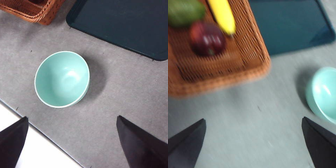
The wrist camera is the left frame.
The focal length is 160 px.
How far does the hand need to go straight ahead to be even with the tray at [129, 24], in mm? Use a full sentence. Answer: The forward offset of the tray at [129, 24] from the gripper's fingertips along the tool axis is 277 millimetres.
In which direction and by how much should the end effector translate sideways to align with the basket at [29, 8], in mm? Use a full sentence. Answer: The TCP must translate sideways to align with the basket at [29, 8], by 127 millimetres left.
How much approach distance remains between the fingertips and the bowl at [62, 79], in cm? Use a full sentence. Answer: The axial distance from the jaws to the bowl at [62, 79] is 24.8 centimetres.
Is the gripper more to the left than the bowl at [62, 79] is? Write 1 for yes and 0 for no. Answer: 0
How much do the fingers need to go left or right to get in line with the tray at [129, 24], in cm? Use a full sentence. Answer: The side offset from the fingertips to the tray at [129, 24] works out to 12.8 centimetres right.
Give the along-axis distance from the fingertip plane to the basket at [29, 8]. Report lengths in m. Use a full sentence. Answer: Only counting the approach direction, the basket at [29, 8] is forward of the fingertip plane by 0.415 metres.
